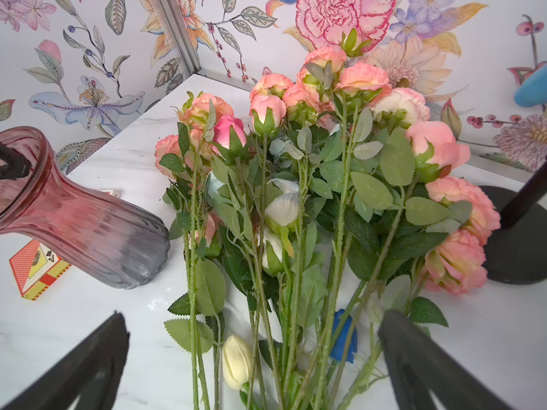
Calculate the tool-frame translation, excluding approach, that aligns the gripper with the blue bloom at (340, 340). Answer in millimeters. Right 84mm; down 146mm
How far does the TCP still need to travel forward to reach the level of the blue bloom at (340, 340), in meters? 0.096m
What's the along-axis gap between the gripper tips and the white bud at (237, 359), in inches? 3.7in
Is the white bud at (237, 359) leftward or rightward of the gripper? Left
